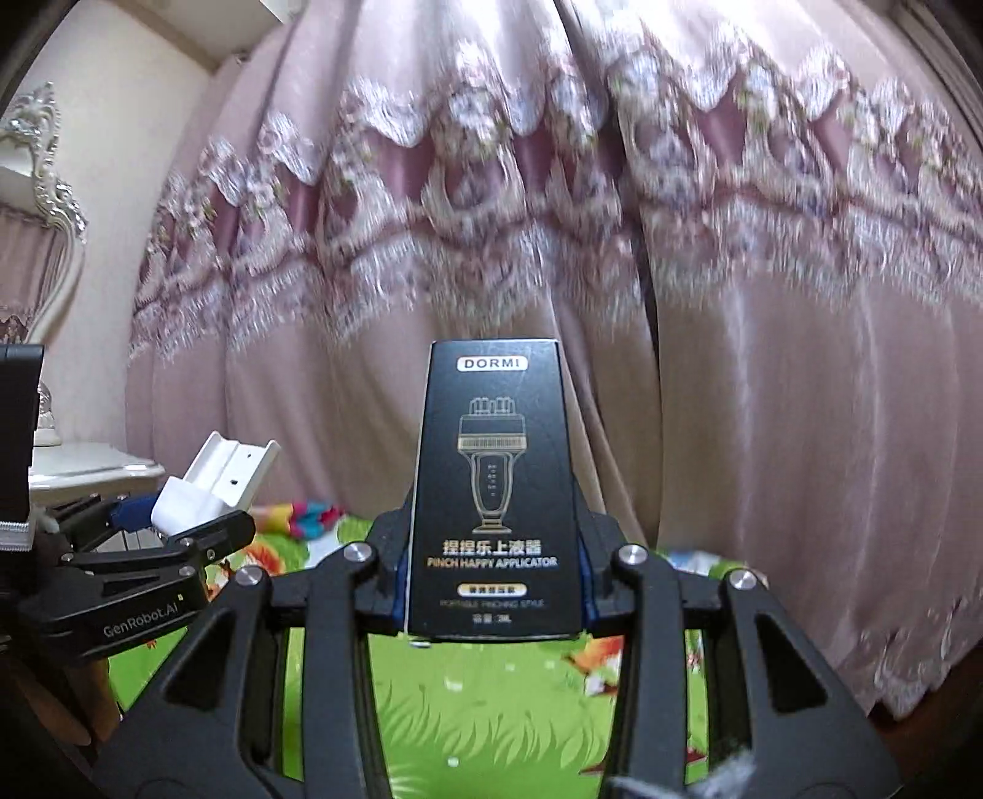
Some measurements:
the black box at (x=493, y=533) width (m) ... 0.040
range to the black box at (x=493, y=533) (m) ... 0.084
